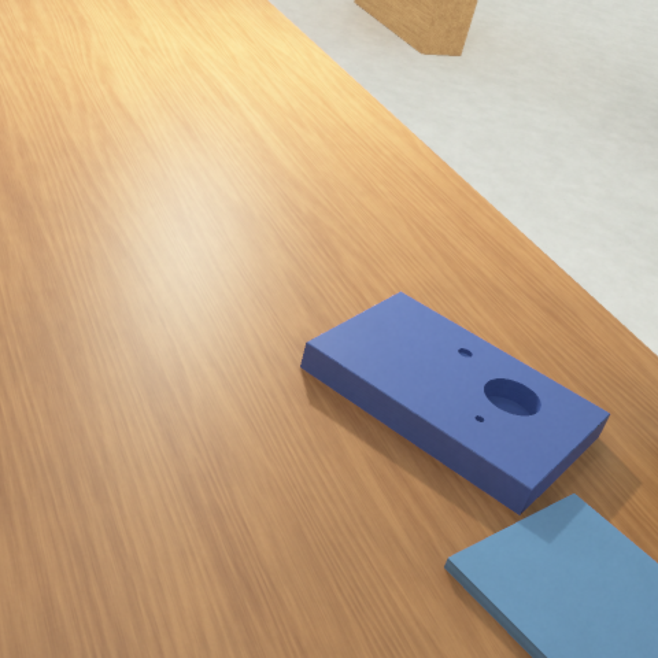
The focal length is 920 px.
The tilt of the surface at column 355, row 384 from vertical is 1 deg.
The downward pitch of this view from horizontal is 33 deg.
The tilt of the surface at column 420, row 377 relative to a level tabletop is 0 deg.
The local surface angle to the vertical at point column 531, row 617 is 90 deg.
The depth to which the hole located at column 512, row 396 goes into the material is 0.5 inches.
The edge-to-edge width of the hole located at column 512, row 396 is 1.3 inches.
